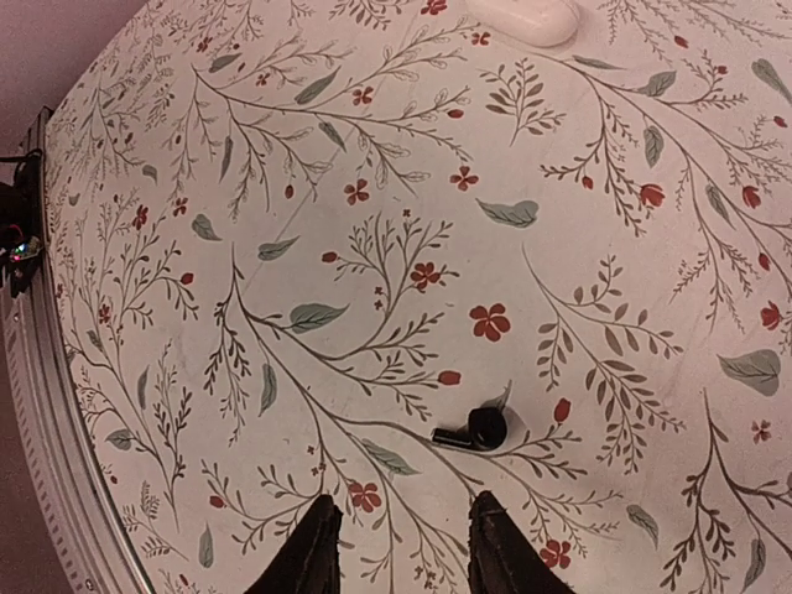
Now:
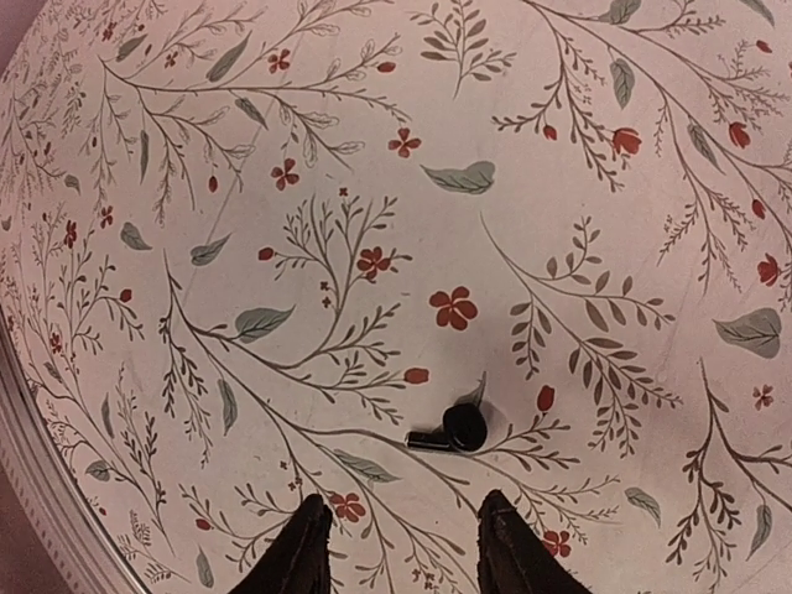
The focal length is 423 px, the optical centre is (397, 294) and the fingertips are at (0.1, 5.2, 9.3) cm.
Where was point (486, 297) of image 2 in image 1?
[519, 315]
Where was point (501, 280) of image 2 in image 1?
[534, 301]
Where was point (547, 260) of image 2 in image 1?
[575, 288]
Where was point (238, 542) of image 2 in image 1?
[248, 523]
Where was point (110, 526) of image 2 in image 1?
[118, 495]
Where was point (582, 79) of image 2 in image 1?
[618, 141]
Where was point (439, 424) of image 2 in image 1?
[464, 423]
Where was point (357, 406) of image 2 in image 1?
[391, 400]
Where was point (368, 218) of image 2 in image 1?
[425, 237]
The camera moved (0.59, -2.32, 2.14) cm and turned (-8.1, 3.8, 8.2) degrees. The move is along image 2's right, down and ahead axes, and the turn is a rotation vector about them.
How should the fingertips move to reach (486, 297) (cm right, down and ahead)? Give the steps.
Match in image 1: (519, 315)
Lens distortion: small
Without the rotation = (519, 315) rotated by (8.1, -3.8, -8.2) degrees = (487, 240)
Disparity in y = 240 - 297 = -57 px
Pixels from centre = 240 - 294 = -54 px
Depth = (focal length · move down - pixels from centre · move ahead) / disparity = (423 · (-2.32) - (-54) · 2.14) / (-57) = (-981.36 - (-115.56)) / (-57) = -865.8 / (-57) = 15.2 cm
Right of the camera = (x - centre x) · depth / focal length = (486 - 397) · 15.2 / 423 = 3.2 cm
Down from the camera = (y - centre y) · depth / focal length = (297 - 294) · 15.2 / 423 = 0.1 cm
Offset = (right, down, depth) - fingertips = (3.2, 0.1, 15.2) - (0.1, 5.2, 9.3) = (3.1, -5.1, 5.9) cm
Between the fingers? no
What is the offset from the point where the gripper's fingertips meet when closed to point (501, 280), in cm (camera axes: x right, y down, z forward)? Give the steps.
Match in image 1: (534, 301)
Lens distortion: small
Without the rotation = (534, 301) rotated by (8.1, -3.8, -8.2) degrees = (500, 224)
Disparity in y = 224 - 280 = -56 px
Pixels from centre = 224 - 294 = -70 px
Depth = (focal length · move down - pixels from centre · move ahead) / disparity = (423 · (-2.32) - (-70) · 2.14) / (-56) = (-981.36 - (-149.8)) / (-56) = -831.56 / (-56) = 14.8 cm
Right of the camera = (x - centre x) · depth / focal length = (501 - 397) · 14.8 / 423 = 3.6 cm
Down from the camera = (y - centre y) · depth / focal length = (280 - 294) · 14.8 / 423 = -0.5 cm
Offset = (right, down, depth) - fingertips = (3.6, -0.5, 14.8) - (0.1, 5.2, 9.3) = (3.5, -5.7, 5.5) cm
Between the fingers? no
